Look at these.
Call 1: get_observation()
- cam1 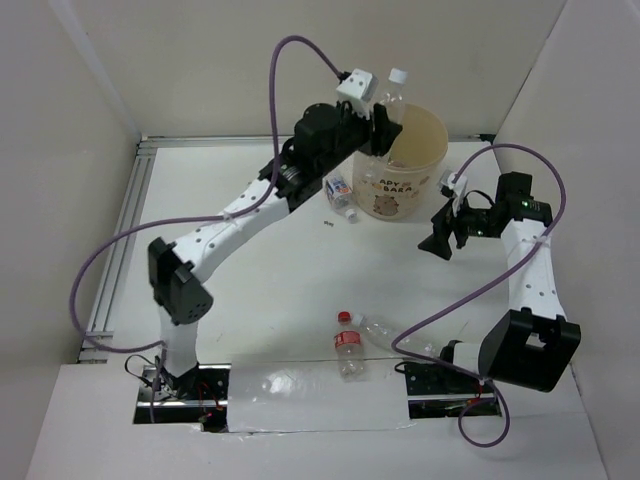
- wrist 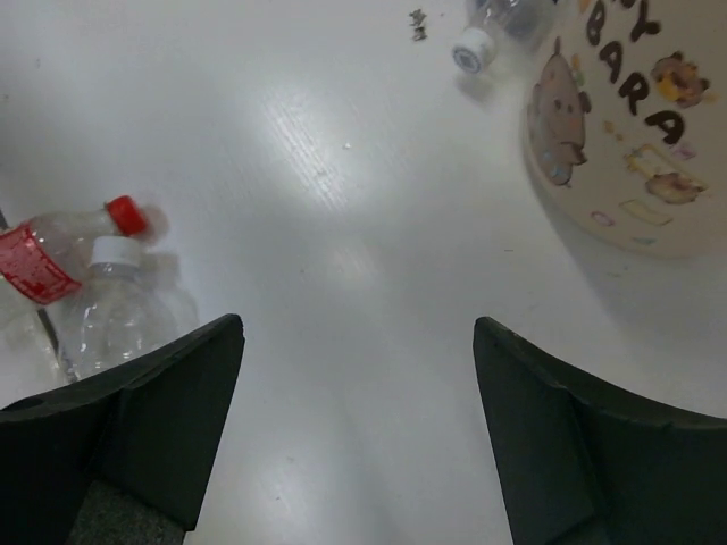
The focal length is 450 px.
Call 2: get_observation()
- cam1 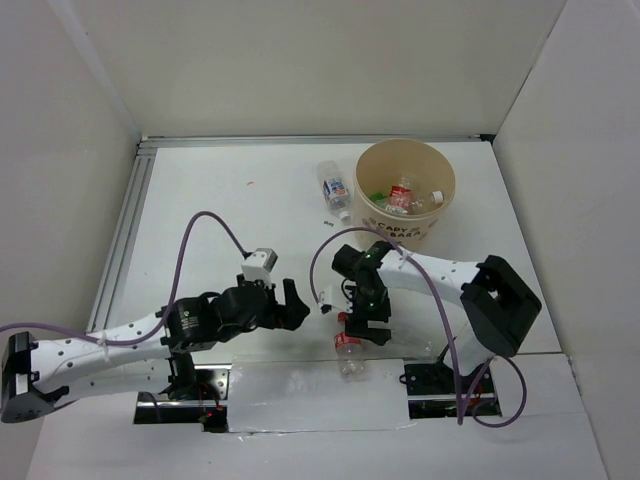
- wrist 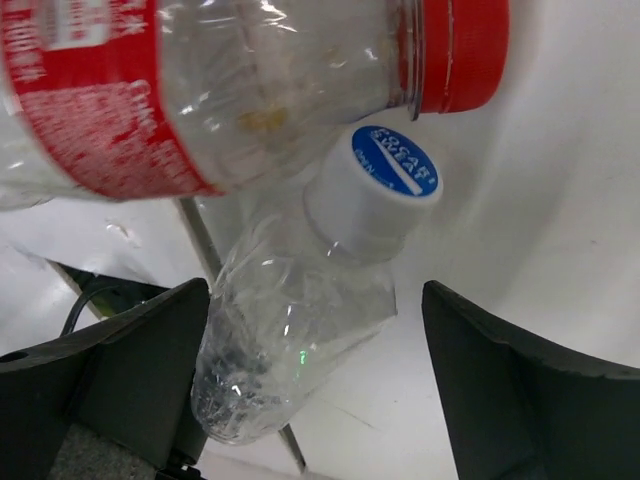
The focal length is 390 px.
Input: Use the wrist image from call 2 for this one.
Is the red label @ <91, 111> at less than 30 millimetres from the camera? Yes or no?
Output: No
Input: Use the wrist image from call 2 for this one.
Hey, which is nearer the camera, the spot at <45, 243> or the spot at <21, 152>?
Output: The spot at <21, 152> is closest.
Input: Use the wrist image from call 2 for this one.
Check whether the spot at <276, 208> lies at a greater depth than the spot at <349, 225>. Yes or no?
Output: Yes
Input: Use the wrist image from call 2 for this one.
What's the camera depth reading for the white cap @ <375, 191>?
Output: Close to 93 millimetres.
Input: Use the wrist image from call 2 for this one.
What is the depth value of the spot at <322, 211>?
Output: Approximately 106 millimetres.
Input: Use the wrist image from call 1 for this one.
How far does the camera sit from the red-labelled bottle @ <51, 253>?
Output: The depth is 311 millimetres.
